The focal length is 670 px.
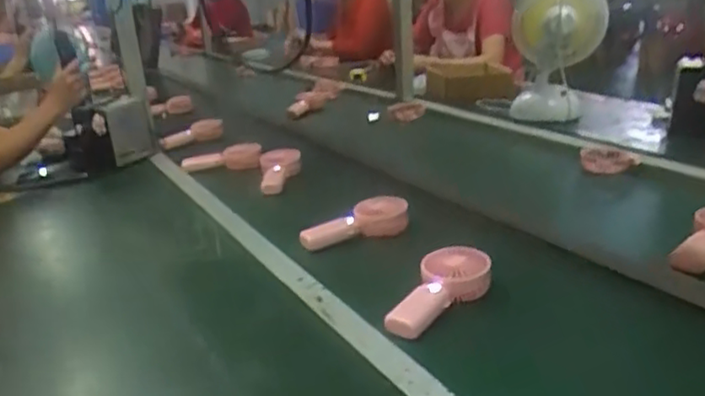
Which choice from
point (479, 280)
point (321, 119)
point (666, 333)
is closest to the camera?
point (666, 333)

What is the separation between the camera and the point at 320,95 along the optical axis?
1940 mm

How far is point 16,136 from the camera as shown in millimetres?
1641

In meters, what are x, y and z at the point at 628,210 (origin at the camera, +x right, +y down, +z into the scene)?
(0.514, 0.024, 1.289)

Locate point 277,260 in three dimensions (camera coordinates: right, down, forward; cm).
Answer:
(-11.1, 9.3, 98.1)

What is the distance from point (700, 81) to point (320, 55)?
4.775 feet

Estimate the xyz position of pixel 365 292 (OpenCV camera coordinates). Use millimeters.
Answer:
(22, 164, 1146)

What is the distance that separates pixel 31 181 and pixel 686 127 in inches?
54.31

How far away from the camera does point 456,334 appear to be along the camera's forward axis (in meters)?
0.82

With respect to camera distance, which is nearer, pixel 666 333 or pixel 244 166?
pixel 666 333

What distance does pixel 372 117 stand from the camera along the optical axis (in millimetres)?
1783

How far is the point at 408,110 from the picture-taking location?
1.78 metres

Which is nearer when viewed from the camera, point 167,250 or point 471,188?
point 167,250

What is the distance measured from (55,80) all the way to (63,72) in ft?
0.31

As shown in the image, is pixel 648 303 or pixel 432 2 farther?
pixel 432 2

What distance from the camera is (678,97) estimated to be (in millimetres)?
1448

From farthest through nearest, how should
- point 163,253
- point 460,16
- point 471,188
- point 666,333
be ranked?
point 460,16
point 471,188
point 163,253
point 666,333

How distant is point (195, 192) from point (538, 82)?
2.737 feet

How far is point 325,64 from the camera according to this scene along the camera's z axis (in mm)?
2503

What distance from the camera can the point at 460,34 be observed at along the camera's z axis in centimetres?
224.1

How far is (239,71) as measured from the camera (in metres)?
2.38

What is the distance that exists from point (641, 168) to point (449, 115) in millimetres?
505

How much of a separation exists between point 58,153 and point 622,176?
133.3cm
